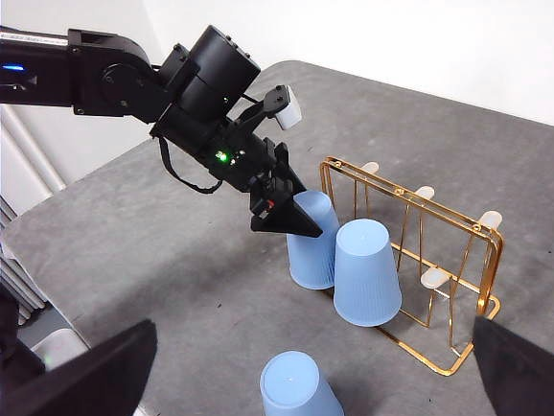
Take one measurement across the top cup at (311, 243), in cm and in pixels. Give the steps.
Actual size ≈ 12.6 cm
Opposite edges: (307, 287), (316, 191)
Size in the image = sqrt((316 - 307)^2 + (287 - 191)^2) = 96 px
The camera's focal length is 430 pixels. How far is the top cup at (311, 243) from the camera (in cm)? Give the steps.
Depth = focal length * actual size / size in the image = 430 * 12.6 / 96 = 56.4 cm
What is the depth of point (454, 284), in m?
0.561
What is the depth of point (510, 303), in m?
0.542
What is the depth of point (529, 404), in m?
0.095
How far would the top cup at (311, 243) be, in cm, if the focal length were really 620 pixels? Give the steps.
Depth = focal length * actual size / size in the image = 620 * 12.6 / 96 = 81.4 cm
